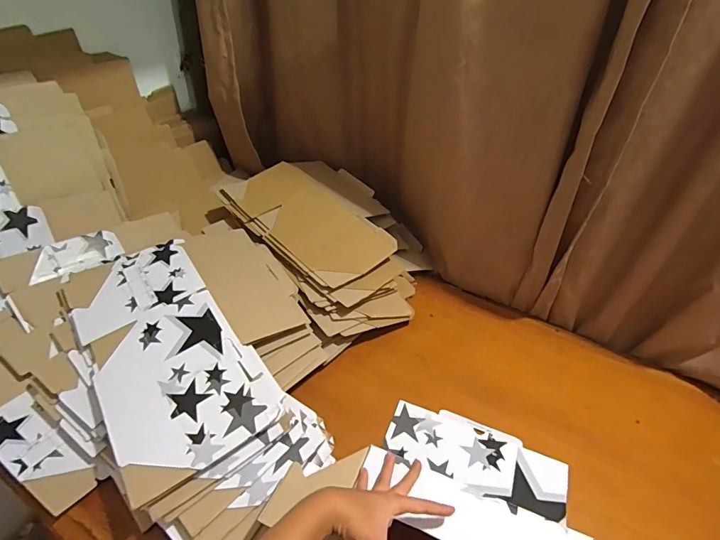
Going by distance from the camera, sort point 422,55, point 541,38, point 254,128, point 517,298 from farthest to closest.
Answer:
1. point 254,128
2. point 517,298
3. point 422,55
4. point 541,38

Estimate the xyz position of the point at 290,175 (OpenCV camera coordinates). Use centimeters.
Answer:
(-15.9, -21.6, 93.0)

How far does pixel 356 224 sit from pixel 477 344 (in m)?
0.350

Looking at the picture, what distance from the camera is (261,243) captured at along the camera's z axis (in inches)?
32.77

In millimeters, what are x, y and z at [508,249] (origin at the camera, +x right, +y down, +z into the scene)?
(285, -39, 779)

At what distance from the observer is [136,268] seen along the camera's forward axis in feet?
2.382

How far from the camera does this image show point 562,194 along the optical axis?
67.3cm

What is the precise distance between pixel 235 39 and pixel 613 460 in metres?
1.057

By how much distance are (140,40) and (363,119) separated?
0.515 metres

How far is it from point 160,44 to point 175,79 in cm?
8.4

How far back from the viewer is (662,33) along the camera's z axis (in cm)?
49.0

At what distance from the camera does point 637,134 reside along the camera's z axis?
58.1cm

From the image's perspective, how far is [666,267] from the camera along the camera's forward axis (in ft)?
2.247

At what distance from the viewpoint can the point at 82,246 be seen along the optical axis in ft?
2.471

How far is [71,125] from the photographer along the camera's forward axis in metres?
0.757

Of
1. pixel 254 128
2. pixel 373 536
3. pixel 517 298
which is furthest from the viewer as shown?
pixel 254 128

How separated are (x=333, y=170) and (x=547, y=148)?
55.9cm

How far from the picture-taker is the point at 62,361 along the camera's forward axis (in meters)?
0.630

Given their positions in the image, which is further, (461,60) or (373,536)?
(461,60)

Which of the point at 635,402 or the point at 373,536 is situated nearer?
the point at 373,536

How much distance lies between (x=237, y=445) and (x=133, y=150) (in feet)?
2.188

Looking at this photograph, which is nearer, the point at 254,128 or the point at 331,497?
the point at 331,497

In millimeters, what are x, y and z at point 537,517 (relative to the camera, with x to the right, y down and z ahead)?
(208, 291, 477)
